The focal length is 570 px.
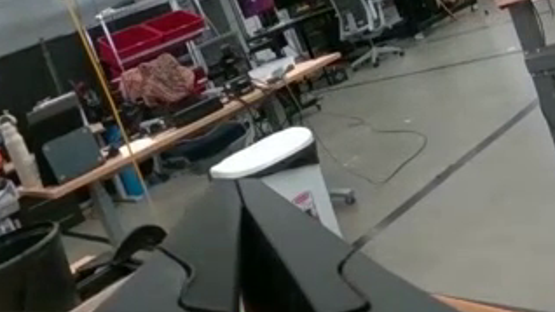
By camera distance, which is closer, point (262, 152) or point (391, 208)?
point (262, 152)

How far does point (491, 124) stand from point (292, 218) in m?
3.78

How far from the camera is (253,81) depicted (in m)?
3.13

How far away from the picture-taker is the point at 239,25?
5.28m

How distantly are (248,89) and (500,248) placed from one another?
1376mm

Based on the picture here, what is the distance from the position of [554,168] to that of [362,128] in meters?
1.87

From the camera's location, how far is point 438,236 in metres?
2.54

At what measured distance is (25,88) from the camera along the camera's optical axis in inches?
182.15

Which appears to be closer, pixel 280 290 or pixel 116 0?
pixel 280 290

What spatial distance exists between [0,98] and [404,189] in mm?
3393

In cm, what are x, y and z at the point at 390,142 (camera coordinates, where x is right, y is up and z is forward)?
(73.1, 10.3, 398.1)

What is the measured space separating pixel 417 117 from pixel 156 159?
76.10 inches

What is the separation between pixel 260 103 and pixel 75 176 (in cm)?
111.0

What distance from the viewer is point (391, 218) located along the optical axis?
2856 mm

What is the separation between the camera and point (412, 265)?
2.38 m

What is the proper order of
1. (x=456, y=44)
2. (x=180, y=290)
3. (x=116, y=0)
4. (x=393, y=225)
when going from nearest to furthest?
(x=180, y=290)
(x=393, y=225)
(x=116, y=0)
(x=456, y=44)

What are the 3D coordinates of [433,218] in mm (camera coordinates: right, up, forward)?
(679, -273, 2715)

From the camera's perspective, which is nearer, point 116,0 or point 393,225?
point 393,225

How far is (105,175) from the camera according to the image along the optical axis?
2374 millimetres

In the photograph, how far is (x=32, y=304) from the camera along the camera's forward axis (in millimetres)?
567

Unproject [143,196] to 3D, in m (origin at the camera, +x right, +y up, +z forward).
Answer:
(-0.949, -0.285, 3.927)

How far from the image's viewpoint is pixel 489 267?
219.7 centimetres

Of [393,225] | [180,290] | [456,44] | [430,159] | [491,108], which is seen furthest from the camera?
[456,44]
